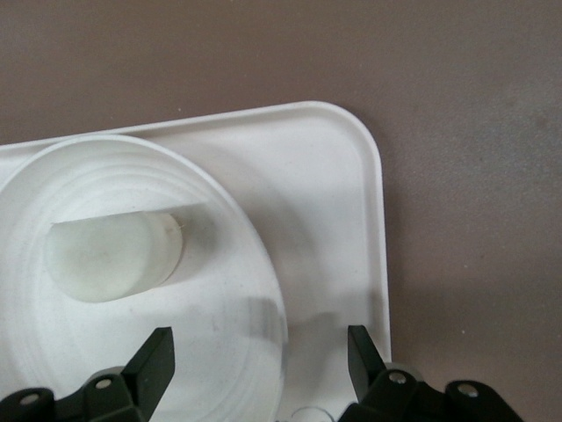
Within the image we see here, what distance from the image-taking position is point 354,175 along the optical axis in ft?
0.551

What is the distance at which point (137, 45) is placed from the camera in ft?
0.643

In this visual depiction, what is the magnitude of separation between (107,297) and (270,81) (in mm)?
133

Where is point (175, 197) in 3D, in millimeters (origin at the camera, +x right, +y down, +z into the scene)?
(-61, -9, 192)

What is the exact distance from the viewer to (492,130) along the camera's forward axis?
0.511 ft

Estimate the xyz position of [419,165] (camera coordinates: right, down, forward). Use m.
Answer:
(0.066, -0.023, 0.164)

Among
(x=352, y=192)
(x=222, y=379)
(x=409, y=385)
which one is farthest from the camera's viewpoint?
(x=222, y=379)

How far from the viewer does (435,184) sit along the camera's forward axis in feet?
0.534

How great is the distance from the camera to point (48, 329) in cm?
21.8

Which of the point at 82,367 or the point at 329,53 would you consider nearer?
the point at 329,53

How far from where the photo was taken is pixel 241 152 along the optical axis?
0.181 meters

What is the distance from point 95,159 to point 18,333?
0.132 m

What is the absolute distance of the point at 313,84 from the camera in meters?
0.174

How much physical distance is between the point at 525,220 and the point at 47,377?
0.958 ft

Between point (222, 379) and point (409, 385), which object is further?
point (222, 379)

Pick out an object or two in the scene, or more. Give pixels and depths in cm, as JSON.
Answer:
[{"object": "plate", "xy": [214, 294], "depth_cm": 18.9}, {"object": "bun", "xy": [114, 256], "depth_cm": 15.3}, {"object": "tray", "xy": [330, 189], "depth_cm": 17.1}]

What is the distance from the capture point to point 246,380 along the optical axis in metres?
0.187

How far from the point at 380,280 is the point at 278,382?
0.079m
